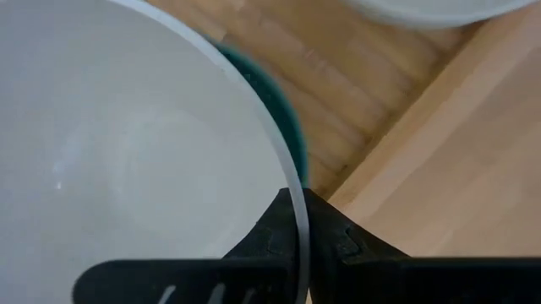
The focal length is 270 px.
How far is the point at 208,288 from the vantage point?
3.6cm

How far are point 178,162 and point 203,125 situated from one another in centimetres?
2.6

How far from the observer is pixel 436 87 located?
192 millimetres

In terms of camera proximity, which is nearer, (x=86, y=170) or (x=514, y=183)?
(x=86, y=170)

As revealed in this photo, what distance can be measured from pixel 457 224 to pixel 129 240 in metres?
0.261

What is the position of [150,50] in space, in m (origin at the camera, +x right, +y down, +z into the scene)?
(-0.048, -0.041, 0.107)

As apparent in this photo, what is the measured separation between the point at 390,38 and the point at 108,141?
0.192 meters

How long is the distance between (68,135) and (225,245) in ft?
0.307

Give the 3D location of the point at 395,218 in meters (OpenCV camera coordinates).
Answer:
(0.109, 0.056, 0.242)

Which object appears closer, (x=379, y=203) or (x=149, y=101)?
(x=149, y=101)

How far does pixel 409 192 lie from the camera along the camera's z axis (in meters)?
0.234

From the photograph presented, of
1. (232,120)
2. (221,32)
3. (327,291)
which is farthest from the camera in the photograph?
(221,32)

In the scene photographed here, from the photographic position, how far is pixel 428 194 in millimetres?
234

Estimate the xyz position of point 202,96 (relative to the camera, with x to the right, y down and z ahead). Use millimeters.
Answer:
(-30, -25, 118)

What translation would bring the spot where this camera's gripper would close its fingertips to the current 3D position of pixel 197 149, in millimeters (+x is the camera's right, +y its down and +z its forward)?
(-48, -22, 27)

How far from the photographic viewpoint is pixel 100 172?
5.60 inches

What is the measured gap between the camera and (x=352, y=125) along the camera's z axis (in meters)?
0.212

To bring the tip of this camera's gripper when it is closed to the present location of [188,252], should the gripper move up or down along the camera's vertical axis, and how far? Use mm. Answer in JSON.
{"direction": "down", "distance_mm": 33}

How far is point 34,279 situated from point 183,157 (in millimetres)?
90

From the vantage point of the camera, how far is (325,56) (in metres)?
0.199

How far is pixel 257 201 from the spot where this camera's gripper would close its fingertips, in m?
0.023

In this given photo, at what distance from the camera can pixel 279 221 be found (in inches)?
2.91

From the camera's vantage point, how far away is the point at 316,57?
0.199 meters

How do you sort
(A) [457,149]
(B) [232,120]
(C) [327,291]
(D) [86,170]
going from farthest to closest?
(A) [457,149] → (D) [86,170] → (B) [232,120] → (C) [327,291]

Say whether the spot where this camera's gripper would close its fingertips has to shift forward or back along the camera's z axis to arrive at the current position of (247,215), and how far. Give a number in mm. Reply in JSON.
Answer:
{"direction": "forward", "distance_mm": 21}

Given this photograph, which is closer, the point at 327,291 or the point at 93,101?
the point at 327,291

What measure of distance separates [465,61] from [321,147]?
0.115 meters
